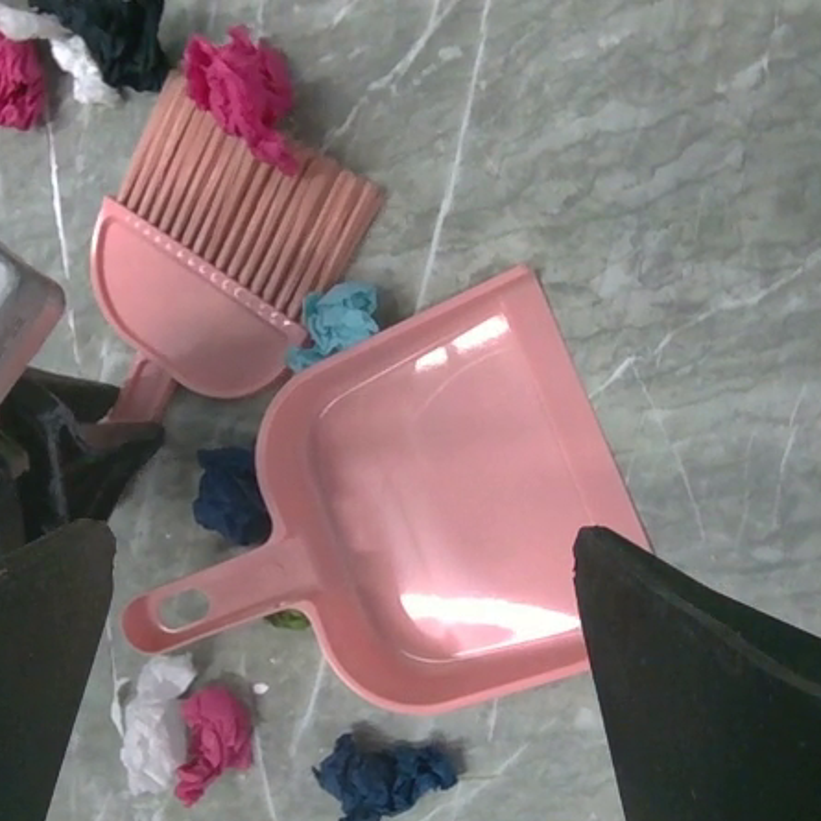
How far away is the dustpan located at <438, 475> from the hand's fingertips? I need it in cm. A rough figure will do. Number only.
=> 17
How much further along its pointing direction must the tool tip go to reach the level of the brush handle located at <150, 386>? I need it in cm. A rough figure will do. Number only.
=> 17
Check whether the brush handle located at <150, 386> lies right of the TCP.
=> No.
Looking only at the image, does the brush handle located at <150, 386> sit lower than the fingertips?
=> No.
